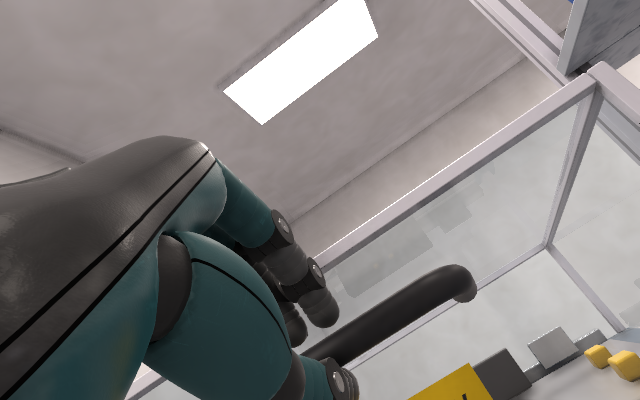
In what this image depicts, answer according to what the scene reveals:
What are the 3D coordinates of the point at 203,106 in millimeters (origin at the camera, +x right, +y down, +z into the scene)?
(-880, -706, 3307)

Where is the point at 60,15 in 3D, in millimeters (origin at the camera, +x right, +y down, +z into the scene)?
(-1345, -956, 2268)

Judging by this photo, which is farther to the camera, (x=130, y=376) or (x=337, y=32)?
(x=337, y=32)

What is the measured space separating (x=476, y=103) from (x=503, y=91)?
1.099 feet

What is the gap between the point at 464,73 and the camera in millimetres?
4900

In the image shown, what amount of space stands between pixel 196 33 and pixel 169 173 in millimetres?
2949

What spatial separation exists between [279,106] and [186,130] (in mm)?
778

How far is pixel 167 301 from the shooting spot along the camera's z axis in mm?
83

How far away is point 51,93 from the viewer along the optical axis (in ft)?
8.529

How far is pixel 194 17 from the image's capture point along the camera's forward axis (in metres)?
2.661

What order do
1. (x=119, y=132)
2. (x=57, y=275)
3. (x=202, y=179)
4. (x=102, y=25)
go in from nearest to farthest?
(x=57, y=275)
(x=202, y=179)
(x=102, y=25)
(x=119, y=132)

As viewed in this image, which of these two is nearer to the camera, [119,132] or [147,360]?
[147,360]

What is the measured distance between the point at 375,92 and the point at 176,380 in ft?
14.447

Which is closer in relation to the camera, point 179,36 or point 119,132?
point 179,36

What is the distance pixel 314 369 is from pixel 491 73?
224.92 inches

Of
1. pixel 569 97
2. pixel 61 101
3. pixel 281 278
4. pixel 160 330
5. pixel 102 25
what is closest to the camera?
pixel 160 330

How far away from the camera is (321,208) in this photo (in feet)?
18.908

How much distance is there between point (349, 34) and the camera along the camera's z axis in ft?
11.038

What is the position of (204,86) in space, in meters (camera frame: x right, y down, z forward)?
(-0.831, -0.817, 3.150)

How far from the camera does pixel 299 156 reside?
458.7cm

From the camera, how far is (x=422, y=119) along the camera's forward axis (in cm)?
531.0

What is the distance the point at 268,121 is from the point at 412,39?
1485 mm

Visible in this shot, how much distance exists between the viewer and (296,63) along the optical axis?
10.938ft
